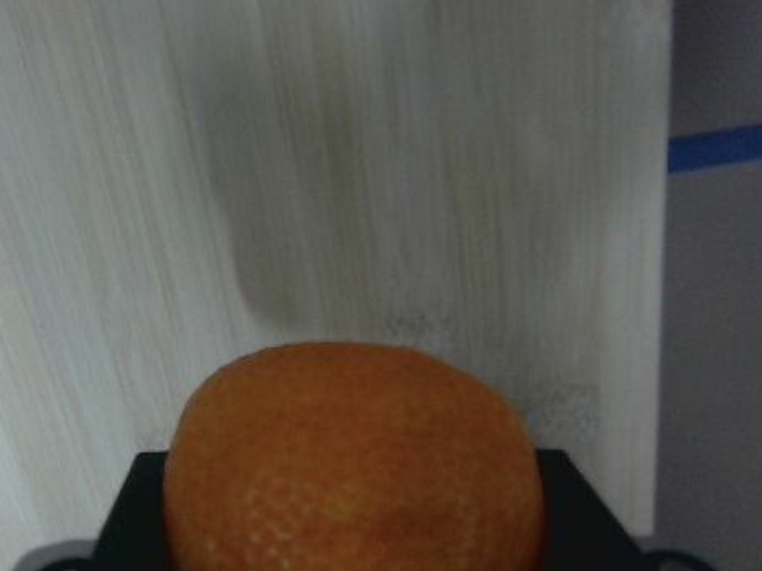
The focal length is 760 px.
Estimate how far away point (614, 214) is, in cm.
20.8
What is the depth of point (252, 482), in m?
0.120
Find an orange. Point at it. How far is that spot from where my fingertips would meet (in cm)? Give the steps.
Where the fingertips would meet: at (344, 485), depth ≈ 16.0 cm
Orange: at (341, 473), depth ≈ 11.9 cm
Ahead = object depth - fingertip depth = 11.9 - 16.0 = -4.1 cm
Right of the fingertips ≈ -0.4 cm
Down from the fingertips ≈ -1.7 cm
Distance = √(ahead² + right² + down²) = √((-4.1)² + (-0.4)² + (-1.7)²) = 4.5 cm
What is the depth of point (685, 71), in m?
0.203
